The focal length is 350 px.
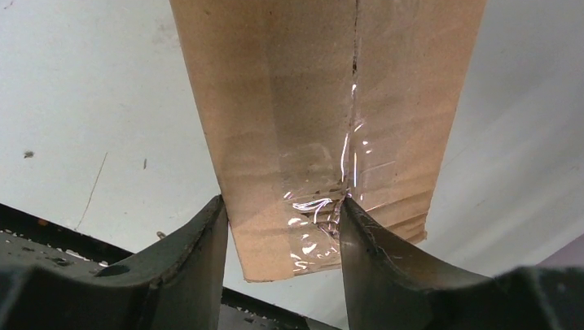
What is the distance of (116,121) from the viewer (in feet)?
0.733

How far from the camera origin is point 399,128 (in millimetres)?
133

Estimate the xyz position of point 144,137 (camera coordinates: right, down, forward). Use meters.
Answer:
(-0.100, -0.018, 0.237)

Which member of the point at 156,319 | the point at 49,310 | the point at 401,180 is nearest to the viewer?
the point at 49,310

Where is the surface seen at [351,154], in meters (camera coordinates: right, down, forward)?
(0.023, -0.004, 0.134)

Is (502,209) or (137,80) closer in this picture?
(137,80)

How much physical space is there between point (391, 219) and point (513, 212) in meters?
0.411

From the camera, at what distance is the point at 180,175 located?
0.869ft

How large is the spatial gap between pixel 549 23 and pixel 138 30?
322mm

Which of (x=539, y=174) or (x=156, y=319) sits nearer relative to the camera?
(x=156, y=319)

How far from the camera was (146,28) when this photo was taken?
0.645 ft

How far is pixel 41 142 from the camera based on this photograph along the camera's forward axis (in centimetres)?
21.6

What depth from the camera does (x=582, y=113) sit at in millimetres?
390

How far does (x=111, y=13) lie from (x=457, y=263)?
53.7 cm

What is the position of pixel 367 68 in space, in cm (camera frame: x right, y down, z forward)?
(2.5, -3.1, 11.4)

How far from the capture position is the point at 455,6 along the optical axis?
111 mm

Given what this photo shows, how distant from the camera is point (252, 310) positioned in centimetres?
41.4

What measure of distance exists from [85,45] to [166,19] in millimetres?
46

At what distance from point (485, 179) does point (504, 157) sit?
0.106 ft

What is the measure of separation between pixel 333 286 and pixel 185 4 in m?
0.413

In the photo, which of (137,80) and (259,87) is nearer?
(259,87)

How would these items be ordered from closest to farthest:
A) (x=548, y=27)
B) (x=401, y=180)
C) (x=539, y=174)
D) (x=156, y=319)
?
(x=156, y=319), (x=401, y=180), (x=548, y=27), (x=539, y=174)

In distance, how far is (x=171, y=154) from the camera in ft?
0.824
